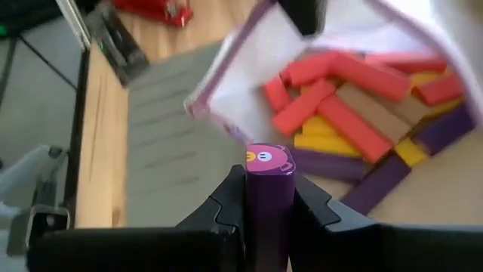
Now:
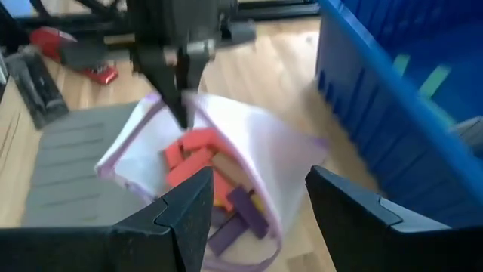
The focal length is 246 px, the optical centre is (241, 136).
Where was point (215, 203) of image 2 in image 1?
[348, 152]
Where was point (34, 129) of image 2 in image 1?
[120, 88]
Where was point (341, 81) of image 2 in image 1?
out of view
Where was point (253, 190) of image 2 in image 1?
[406, 132]
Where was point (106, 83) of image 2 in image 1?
[183, 25]
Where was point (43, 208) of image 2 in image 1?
[143, 169]
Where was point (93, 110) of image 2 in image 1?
[174, 58]
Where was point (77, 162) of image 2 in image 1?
[167, 118]
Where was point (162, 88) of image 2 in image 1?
out of view
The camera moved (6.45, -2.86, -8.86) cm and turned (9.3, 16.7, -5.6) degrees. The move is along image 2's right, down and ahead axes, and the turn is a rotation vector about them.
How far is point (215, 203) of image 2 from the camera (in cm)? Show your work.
Same point in image 1: (348, 152)
Lens distortion: small
Without the rotation = (348, 152) rotated by (-9.3, -16.7, 5.6) degrees = (268, 197)
Disparity in x = 268 - 215 = 53 px
Pixels from centre = 268 - 241 = 27 px
Depth = (focal length * move right - pixels from centre * move ahead) / disparity = (246 * 6.45 - 27 * (-8.86)) / 53 = (1586.7 - (-239.22)) / 53 = 1825.92 / 53 = 34.5 cm
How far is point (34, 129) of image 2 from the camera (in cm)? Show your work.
Same point in image 1: (120, 88)
Lens distortion: small
Without the rotation = (120, 88) rotated by (-9.3, -16.7, 5.6) degrees = (22, 105)
Disparity in y = 105 - 129 = -24 px
Pixels from centre = 105 - 136 = -31 px
Depth = (focal length * move down - pixels from centre * move ahead) / disparity = (246 * (-2.86) - (-31) * (-8.86)) / (-24) = (-703.56 - 274.66) / (-24) = -978.22 / (-24) = 40.8 cm
